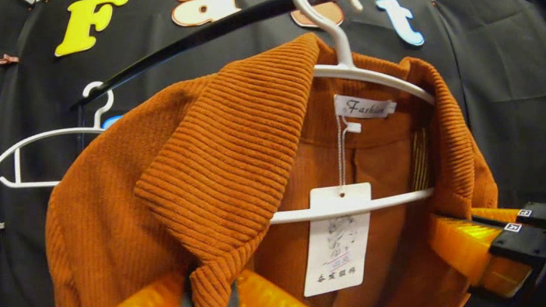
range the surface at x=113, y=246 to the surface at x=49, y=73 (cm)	93
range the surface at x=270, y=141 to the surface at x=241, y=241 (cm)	5
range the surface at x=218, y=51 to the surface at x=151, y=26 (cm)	26
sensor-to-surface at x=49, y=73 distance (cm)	57
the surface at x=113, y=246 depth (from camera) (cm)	10
